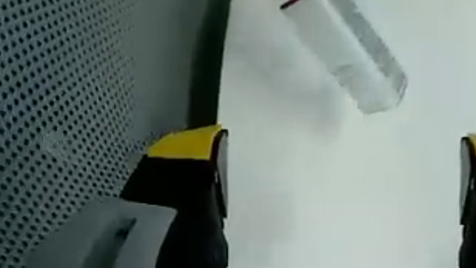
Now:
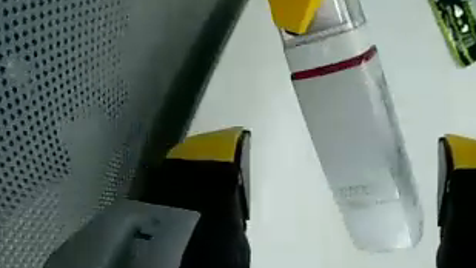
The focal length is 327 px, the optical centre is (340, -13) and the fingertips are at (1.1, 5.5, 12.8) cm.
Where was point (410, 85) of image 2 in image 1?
[410, 14]
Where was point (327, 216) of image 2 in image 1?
[363, 136]
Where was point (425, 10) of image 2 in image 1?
out of view
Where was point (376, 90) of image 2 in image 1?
[329, 2]
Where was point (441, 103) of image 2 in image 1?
[445, 23]
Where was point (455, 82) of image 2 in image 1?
[453, 0]
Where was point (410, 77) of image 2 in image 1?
[408, 7]
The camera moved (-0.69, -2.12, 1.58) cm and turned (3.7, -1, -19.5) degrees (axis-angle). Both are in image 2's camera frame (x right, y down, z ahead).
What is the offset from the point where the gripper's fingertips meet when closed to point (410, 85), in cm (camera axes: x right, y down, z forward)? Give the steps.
Match in image 1: (410, 14)
Lens distortion: too large to triangulate
Estimated depth ~ 26.6 cm
Right of the camera ~ 6.0 cm
Down from the camera ~ 8.3 cm
Offset = (right, down, depth) - fingertips = (6.0, 8.3, 26.6) - (1.1, 5.5, 12.8) = (4.9, 2.8, 13.8) cm
Between the fingers? no
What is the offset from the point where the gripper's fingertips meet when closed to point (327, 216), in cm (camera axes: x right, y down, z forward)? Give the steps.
Match in image 1: (363, 136)
Lens distortion: too large to triangulate
Estimated depth ~ 16.8 cm
Right of the camera ~ -0.8 cm
Down from the camera ~ 14.3 cm
Offset = (right, down, depth) - fingertips = (-0.8, 14.3, 16.8) - (1.1, 5.5, 12.8) = (-1.9, 8.8, 4.0) cm
Between the fingers? no
